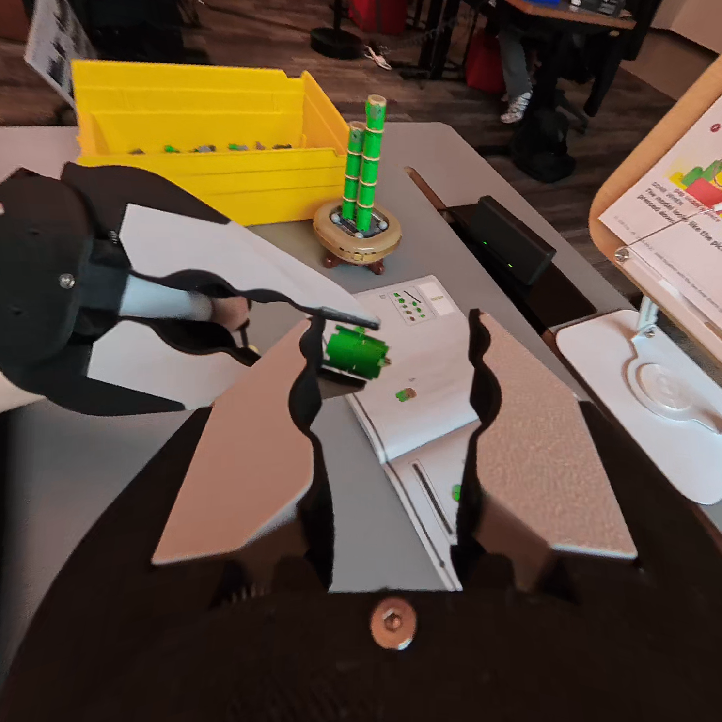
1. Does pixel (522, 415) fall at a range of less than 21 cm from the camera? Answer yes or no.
yes
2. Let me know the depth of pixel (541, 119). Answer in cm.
That's 197.9 cm.
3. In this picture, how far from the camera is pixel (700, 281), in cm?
Pixel (700, 281) sits about 29.0 cm away.
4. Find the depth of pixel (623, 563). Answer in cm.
Approximately 5.8 cm.
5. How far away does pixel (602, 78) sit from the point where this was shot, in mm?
The camera is 2062 mm from pixel (602, 78).
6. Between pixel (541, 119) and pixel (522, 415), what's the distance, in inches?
98.1 in or so.
